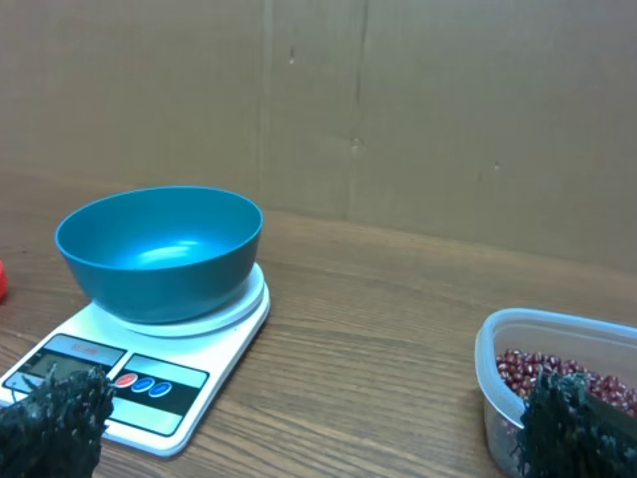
To reach the horizontal middle of the picture, the white scale at (167, 363) must slide right.
To line the blue bowl at (158, 243) up with the gripper, the robot's other arm would have to move it in this image to the right.
The answer for where the white scale at (167, 363) is vertically in the image relative to the blue bowl at (158, 243) is down.
